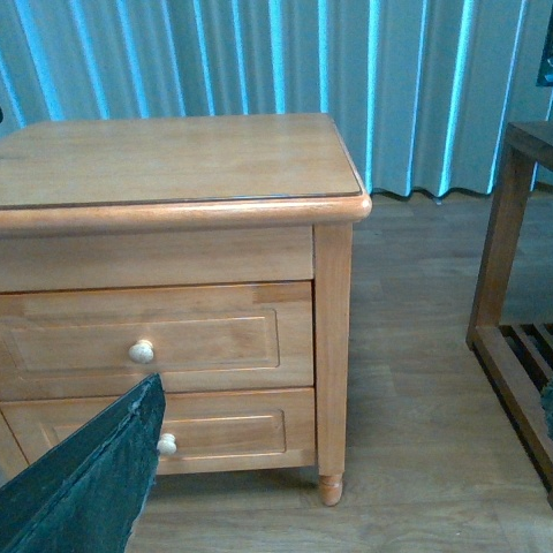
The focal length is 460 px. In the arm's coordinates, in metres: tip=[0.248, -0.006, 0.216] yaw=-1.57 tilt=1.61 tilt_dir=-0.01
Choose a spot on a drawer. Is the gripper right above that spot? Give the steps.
Drawer: at (240, 336)
Where the gripper would land: below the image
Offset right in the image ~ -0.089 m
Offset up in the image ~ 0.336 m
Image right, in the arm's axes = (cos(yaw), sin(yaw)) = (cos(-1.57), sin(-1.57)) = (0.001, -1.000)
Image up, in the arm's axes = (-sin(yaw), cos(yaw)) = (1.000, 0.001)
Move = offset right * image right + offset up * image up = -0.089 * (0.001, -1.000) + 0.336 * (1.000, 0.001) = (0.336, 0.089) m
Goal = tip + move = (0.248, -0.006) + (0.336, 0.089) = (0.584, 0.083) m
Length of the move = sqrt(0.336**2 + 0.089**2) = 0.348 m
Lined up (within 0.02 m)? 0.348 >= 0.02, so no
